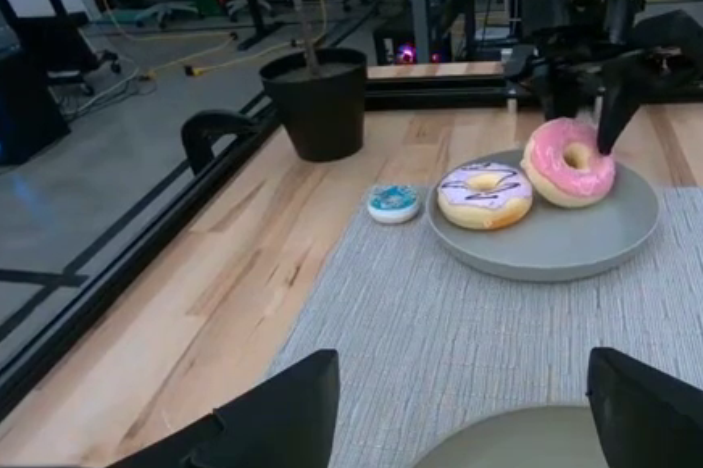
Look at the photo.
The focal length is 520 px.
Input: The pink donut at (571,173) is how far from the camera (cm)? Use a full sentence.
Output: The pink donut at (571,173) sits 45.1 cm from the camera.
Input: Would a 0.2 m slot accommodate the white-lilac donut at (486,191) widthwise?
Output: Yes
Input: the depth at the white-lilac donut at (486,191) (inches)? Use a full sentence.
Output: The depth of the white-lilac donut at (486,191) is 17.8 in.
